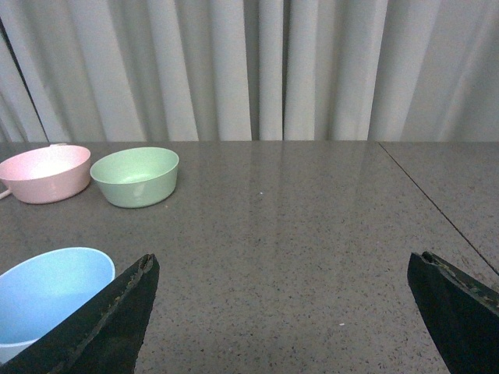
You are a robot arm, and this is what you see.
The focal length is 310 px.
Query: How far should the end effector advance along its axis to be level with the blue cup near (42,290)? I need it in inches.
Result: 3.2 inches
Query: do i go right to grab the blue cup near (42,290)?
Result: no
